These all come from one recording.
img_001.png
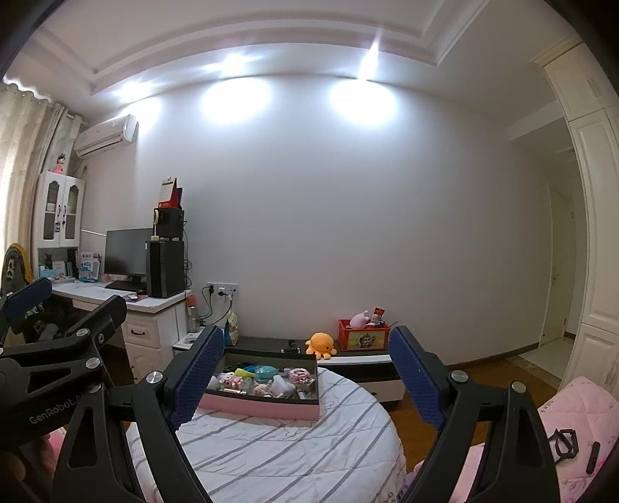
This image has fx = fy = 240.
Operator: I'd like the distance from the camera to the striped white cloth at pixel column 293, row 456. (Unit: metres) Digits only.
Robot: 0.3
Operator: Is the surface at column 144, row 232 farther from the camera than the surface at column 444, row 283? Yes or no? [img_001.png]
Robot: no
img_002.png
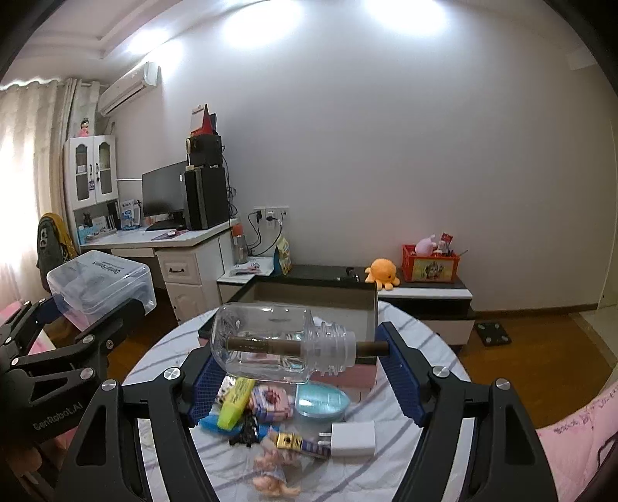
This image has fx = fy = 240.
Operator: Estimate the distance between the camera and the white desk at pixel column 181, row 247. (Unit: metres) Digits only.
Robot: 1.1
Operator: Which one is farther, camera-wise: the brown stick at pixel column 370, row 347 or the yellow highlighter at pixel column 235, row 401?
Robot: yellow highlighter
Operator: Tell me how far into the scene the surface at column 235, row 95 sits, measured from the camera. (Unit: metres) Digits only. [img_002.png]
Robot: 1.3
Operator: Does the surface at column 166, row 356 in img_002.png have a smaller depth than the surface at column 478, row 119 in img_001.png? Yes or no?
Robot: yes
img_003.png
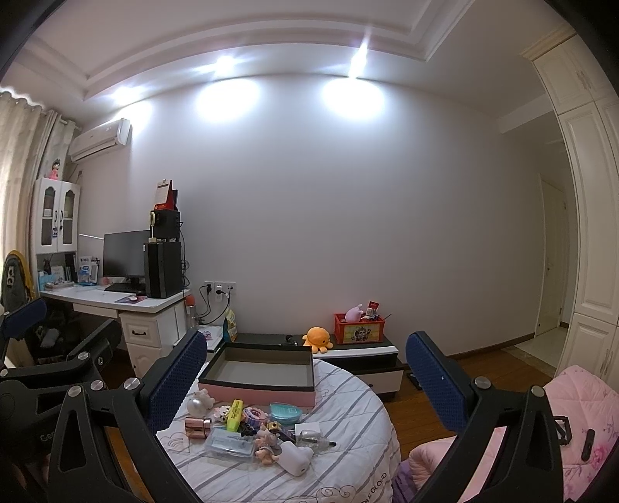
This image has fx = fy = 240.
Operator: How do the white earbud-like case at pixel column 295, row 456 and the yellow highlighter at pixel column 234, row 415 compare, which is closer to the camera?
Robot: white earbud-like case
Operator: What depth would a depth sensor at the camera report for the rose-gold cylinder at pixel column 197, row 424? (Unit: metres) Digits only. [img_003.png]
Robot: 0.3
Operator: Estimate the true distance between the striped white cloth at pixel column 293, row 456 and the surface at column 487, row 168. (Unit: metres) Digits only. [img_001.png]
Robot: 2.5
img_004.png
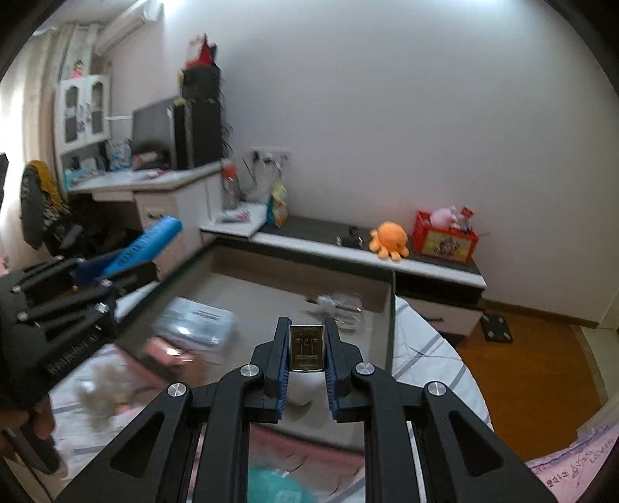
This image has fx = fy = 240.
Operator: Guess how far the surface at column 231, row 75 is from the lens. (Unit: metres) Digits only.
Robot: 1.0
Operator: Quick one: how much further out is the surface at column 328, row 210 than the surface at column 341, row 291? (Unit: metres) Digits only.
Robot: 1.0
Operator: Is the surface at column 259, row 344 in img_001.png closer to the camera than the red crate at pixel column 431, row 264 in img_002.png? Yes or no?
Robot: no
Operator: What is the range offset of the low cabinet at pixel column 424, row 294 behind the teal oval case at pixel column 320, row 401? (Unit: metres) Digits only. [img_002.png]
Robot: 0.9
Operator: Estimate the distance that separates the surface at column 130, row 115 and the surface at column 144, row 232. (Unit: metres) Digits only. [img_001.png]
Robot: 1.2
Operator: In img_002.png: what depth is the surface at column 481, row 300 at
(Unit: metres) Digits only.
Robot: 1.4
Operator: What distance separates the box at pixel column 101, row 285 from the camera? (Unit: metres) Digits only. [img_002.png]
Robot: 0.1
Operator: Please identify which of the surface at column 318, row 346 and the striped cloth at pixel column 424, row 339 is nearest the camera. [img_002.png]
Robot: surface at column 318, row 346
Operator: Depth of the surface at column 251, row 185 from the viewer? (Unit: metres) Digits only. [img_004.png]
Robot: 1.3
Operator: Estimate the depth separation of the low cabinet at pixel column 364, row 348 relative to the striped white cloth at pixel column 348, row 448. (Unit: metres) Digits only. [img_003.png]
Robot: 1.1
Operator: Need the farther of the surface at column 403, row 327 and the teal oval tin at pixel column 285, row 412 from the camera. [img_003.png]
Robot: surface at column 403, row 327
